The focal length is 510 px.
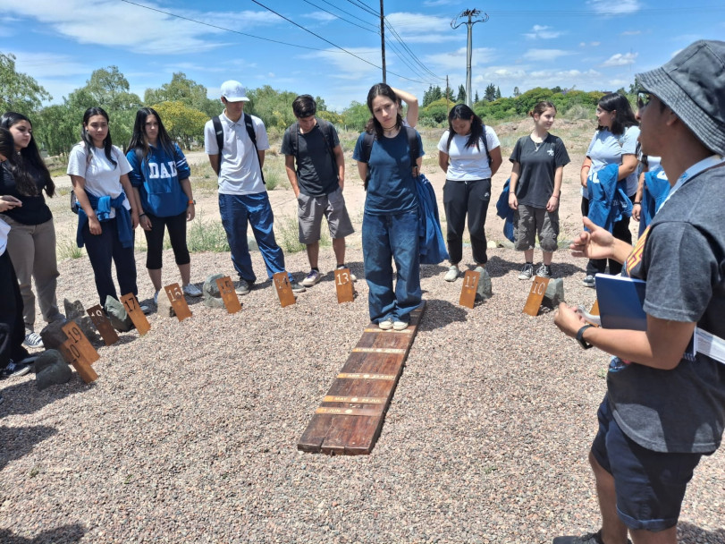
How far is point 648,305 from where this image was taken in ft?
4.07

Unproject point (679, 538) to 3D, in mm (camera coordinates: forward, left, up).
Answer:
(2217, -1393, -1167)

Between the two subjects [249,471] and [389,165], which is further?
[389,165]

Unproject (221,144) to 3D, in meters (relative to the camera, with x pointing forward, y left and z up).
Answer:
(5.31, 1.48, 1.34)

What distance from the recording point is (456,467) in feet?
8.95

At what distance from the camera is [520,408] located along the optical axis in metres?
3.22

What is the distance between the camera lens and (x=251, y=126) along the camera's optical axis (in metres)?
5.39

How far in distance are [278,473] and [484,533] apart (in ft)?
3.70

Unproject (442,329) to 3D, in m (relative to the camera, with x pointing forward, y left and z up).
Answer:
(4.41, -0.69, -0.50)

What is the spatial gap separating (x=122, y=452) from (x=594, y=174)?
4724 millimetres

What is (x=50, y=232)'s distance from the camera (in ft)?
15.8

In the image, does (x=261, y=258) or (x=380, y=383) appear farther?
(x=261, y=258)

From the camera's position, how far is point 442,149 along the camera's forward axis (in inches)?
213

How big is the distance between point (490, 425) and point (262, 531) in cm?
145

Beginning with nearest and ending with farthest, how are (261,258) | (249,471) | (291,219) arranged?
(249,471), (261,258), (291,219)

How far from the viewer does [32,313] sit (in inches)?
194

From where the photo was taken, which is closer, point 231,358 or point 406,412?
point 406,412

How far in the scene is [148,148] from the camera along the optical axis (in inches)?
199

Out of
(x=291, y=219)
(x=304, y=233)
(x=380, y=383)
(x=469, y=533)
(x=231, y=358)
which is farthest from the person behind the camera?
(x=291, y=219)

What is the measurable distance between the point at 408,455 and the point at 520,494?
63 centimetres

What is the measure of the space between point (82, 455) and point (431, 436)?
6.91ft

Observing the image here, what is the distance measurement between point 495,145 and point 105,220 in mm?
3945

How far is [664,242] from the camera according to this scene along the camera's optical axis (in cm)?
120
